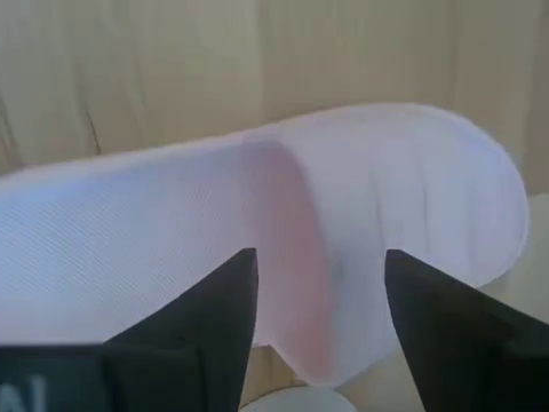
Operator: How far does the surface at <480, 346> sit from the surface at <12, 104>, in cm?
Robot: About 16.6 centimetres.
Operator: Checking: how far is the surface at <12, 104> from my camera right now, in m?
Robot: About 0.140 metres.
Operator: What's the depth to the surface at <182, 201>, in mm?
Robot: About 149 millimetres.
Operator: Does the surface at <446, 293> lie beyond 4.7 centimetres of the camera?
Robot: Yes.
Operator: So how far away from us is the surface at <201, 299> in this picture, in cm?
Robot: About 7.2 centimetres.
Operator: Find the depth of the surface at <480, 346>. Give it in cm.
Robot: About 6.2 centimetres.
